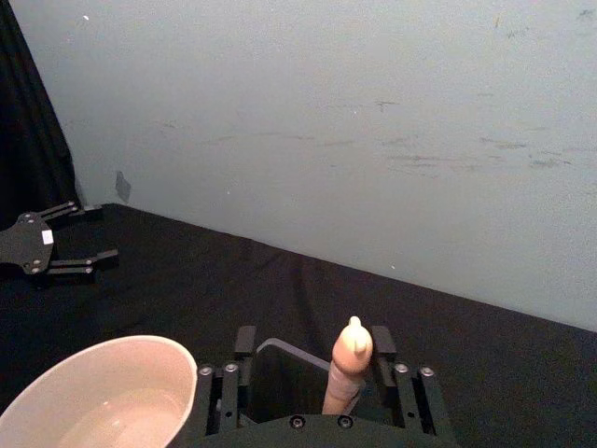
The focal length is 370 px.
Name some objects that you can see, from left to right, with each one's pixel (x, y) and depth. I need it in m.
- black curtain: [37, 174]; 0.850 m
- white bowl: [125, 392]; 0.305 m

